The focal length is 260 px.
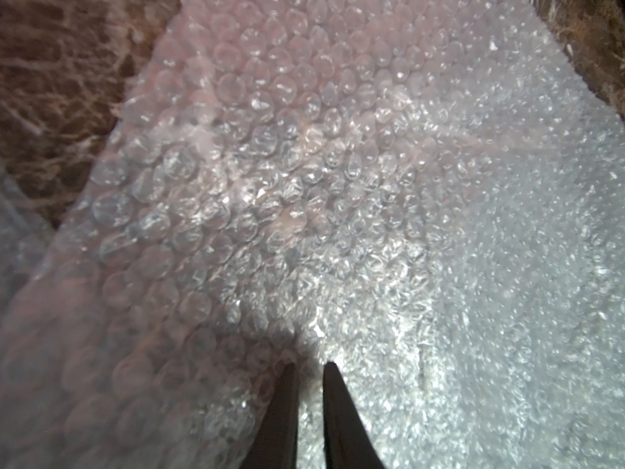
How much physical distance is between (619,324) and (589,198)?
94mm

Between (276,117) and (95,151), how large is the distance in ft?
0.19

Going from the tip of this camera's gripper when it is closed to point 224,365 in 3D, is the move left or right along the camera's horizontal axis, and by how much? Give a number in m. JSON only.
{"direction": "left", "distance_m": 0.028}

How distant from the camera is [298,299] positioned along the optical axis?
0.330 ft

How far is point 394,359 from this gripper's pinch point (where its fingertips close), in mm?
43

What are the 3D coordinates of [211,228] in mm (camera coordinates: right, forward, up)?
(-34, 89, 2)

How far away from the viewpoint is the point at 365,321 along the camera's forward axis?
11.3 centimetres

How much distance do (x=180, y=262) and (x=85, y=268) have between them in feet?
0.08

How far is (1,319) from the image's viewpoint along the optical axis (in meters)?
0.07

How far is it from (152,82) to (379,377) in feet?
0.44

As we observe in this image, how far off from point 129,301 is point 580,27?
34.1 cm

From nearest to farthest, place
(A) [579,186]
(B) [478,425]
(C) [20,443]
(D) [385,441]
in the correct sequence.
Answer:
(C) [20,443], (D) [385,441], (B) [478,425], (A) [579,186]

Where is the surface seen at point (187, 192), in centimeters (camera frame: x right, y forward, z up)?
(-4.1, 8.6, 1.3)

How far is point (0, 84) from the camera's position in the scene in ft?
0.23

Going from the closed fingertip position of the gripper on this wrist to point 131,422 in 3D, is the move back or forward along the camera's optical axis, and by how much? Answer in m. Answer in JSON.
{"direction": "back", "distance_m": 0.019}

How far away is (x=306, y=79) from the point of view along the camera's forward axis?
105mm

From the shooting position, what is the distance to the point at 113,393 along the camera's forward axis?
0.08 m

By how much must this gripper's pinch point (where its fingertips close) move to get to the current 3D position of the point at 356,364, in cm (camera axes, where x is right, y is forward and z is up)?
(1.9, 1.3, -0.2)

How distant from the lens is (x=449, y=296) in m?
0.13

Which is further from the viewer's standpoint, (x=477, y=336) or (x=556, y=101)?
(x=556, y=101)

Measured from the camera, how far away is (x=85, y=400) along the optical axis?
74 millimetres

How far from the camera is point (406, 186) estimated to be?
0.12 metres

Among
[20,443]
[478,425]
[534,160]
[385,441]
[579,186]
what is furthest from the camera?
[579,186]

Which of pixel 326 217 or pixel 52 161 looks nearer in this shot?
pixel 52 161

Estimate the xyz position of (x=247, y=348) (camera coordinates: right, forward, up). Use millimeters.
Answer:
(-23, 92, -37)

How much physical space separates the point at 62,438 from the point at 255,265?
0.218 feet

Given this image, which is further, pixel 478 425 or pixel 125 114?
pixel 478 425
